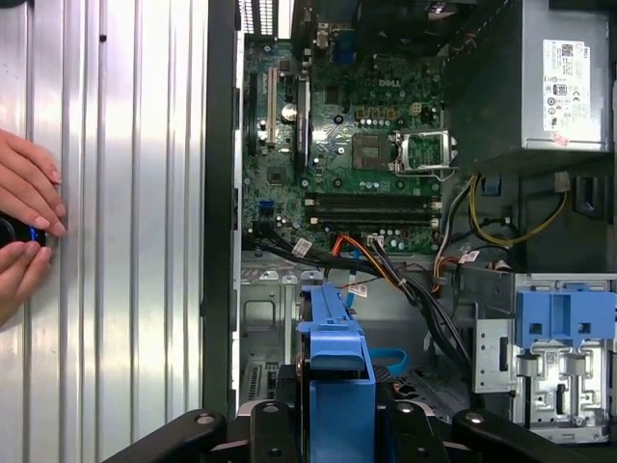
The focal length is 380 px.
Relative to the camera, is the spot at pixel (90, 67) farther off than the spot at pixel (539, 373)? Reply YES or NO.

YES.

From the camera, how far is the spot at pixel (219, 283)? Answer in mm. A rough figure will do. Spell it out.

Two hundred eighty-one millimetres.

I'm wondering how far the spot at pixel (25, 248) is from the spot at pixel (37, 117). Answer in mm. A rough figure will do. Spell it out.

One hundred fifty-eight millimetres.

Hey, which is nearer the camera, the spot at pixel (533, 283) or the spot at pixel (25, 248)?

The spot at pixel (533, 283).

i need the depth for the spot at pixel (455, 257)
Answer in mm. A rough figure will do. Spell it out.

Four hundred sixty-four millimetres.

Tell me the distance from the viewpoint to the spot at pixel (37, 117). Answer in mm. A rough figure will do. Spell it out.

Four hundred thirty-eight millimetres.

